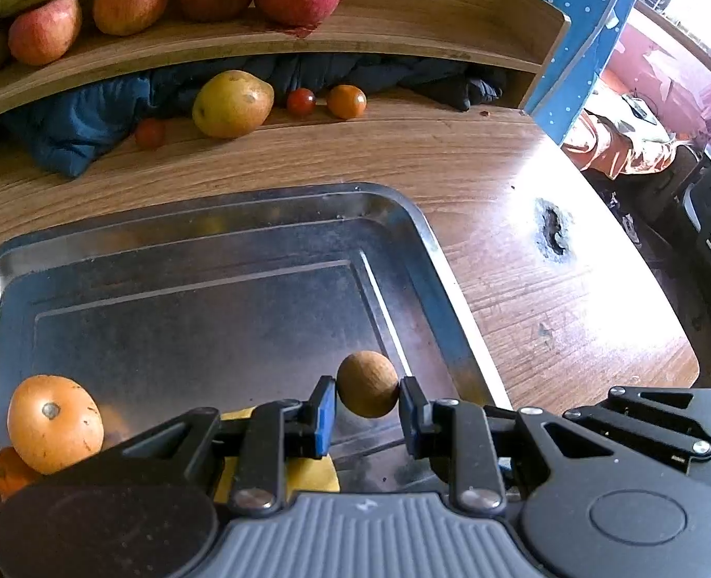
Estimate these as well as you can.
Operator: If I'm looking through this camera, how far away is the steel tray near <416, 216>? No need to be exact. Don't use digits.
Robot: Twenty-five centimetres
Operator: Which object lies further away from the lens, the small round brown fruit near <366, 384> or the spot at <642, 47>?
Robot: The spot at <642, 47>
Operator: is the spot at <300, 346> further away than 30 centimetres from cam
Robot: No
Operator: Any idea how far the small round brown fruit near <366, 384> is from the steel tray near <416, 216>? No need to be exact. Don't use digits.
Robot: Fourteen centimetres
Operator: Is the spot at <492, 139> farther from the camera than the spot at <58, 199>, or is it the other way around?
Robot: The spot at <492, 139>
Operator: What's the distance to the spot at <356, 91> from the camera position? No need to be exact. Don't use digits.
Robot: Twenty-nine centimetres
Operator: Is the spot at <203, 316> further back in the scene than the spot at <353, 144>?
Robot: No
